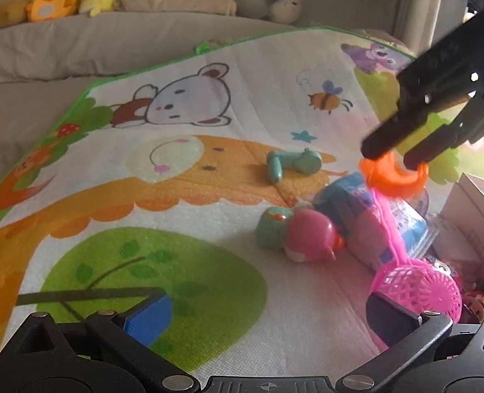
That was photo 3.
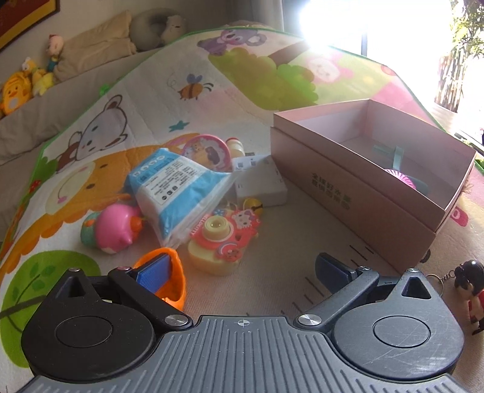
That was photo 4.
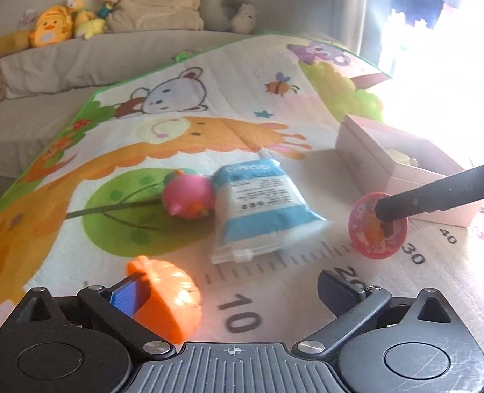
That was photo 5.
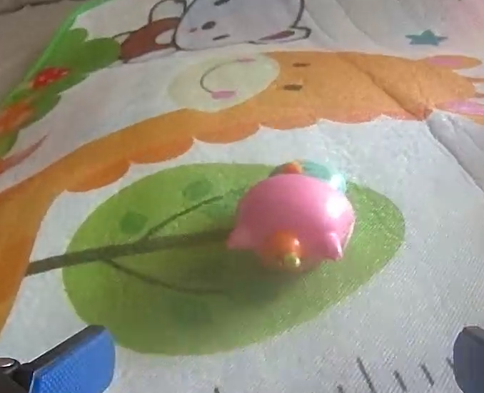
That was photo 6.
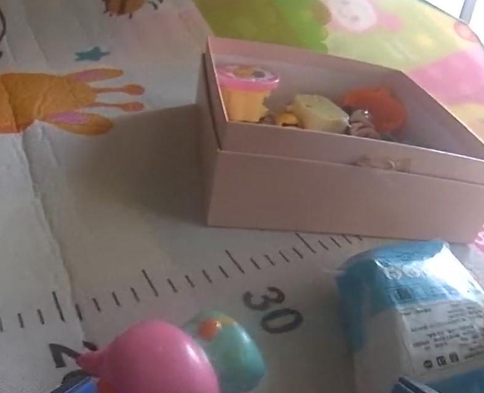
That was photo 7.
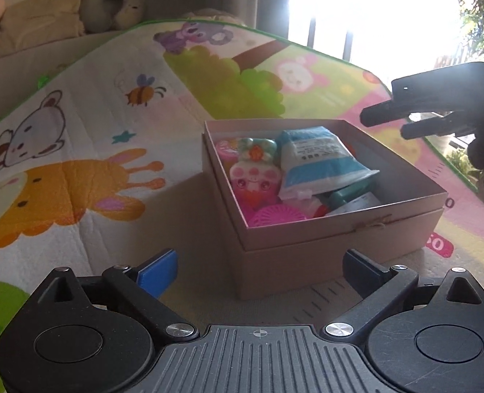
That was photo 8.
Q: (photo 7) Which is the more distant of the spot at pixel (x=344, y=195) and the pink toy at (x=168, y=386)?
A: the spot at pixel (x=344, y=195)
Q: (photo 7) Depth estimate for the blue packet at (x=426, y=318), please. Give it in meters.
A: 0.178 metres
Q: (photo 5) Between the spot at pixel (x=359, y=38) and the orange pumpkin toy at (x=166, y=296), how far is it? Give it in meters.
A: 1.097 metres
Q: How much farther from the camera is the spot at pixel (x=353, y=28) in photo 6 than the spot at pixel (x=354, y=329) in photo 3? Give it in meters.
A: 0.407 metres
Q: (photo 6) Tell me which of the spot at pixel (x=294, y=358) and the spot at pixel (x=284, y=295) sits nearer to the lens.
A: the spot at pixel (x=294, y=358)
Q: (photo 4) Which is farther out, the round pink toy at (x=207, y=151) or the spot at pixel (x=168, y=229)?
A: the round pink toy at (x=207, y=151)
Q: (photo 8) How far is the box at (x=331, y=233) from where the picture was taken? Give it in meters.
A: 0.173 metres
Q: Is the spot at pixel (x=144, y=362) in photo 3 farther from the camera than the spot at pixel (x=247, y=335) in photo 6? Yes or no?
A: no
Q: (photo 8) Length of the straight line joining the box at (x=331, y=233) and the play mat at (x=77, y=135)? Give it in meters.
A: 0.496 metres
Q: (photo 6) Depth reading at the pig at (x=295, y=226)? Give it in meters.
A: 0.208 metres
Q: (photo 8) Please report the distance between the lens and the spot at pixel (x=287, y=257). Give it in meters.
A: 0.173 metres
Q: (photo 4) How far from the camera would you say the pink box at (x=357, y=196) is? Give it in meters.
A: 0.160 metres
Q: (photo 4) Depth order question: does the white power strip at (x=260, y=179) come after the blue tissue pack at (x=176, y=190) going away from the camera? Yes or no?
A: yes
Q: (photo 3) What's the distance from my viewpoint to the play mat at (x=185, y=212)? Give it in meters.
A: 0.269 metres
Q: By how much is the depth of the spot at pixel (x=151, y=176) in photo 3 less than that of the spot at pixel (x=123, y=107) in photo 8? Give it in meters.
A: 0.157 metres
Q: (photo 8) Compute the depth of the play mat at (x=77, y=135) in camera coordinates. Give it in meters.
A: 0.453 metres
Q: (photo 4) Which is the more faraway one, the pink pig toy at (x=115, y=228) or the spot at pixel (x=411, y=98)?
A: the spot at pixel (x=411, y=98)
